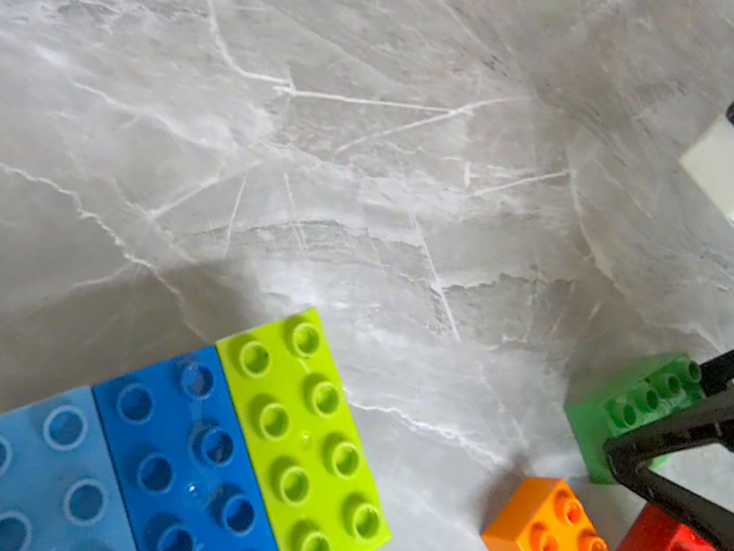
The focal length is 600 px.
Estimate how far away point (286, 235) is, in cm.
22.0
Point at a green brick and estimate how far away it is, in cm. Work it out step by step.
Location: (282, 374)
Edges: (254, 467), (357, 434)
Apparent span = sqrt((357 - 254)^2 + (467 - 434)^2) = 108 px
Actual span: about 3.0 cm
Depth = focal length * actual span / apparent span = 600 * 3.0 / 108 = 16.7 cm
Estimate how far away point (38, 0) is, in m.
0.203
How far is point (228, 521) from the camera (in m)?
0.147
